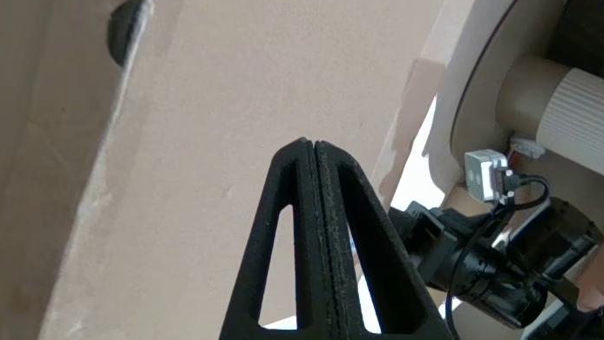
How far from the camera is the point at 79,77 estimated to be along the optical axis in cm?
19.8

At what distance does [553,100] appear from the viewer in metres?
1.05

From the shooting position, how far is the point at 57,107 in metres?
0.20

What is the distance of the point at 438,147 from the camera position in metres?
0.95

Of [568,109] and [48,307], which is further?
[568,109]

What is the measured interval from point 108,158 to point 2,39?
0.250 feet

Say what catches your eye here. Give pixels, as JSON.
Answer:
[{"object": "box", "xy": [193, 64]}]

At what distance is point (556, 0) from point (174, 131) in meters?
1.04

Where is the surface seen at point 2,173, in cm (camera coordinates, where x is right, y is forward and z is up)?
(-12.0, 21.7, -0.1)

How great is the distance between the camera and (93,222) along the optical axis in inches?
7.95

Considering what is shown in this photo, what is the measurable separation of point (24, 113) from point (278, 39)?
11.4 cm

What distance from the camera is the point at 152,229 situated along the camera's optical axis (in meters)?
0.23

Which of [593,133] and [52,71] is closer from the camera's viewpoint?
[52,71]

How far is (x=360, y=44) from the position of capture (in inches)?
13.02

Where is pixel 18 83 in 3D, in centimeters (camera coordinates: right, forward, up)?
(-11.2, 21.5, 3.4)

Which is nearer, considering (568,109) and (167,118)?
(167,118)

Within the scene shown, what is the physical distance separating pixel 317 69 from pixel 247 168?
2.65 inches

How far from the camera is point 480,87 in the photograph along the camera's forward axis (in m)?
0.97
